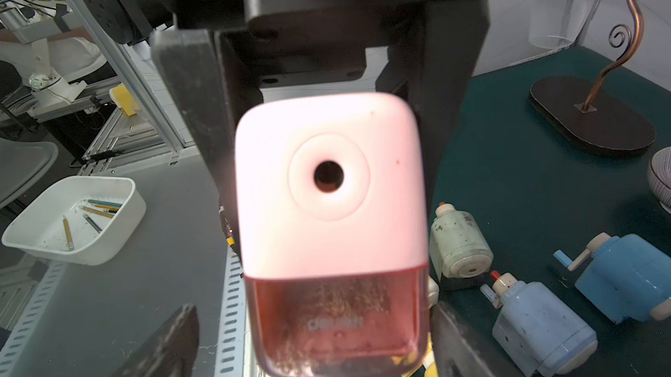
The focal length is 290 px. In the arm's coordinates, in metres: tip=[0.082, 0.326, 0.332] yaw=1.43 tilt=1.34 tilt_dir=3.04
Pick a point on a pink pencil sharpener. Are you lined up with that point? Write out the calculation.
Pink pencil sharpener: at (327, 183)
Spot straight below the gripper: (312, 321)
Offset right in the image ~ 0.012 m
Offset up in the image ~ 0.015 m
Image right, in the arm's axes = (cos(yaw), sin(yaw)) = (cos(1.43), sin(1.43)) = (0.140, 0.990)
Image up, in the arm's axes = (-sin(yaw), cos(yaw)) = (-0.990, 0.140)
Move = offset right * image right + offset up * image up = 0.012 * (0.140, 0.990) + 0.015 * (-0.990, 0.140) = (-0.013, 0.014) m
Target = tip + move = (0.082, 0.326) + (-0.013, 0.014) = (0.069, 0.340) m
Distance to move = sqrt((-0.013)**2 + 0.014**2) = 0.019 m
Lined up (within 0.02 m)? 0.019 < 0.02, so yes
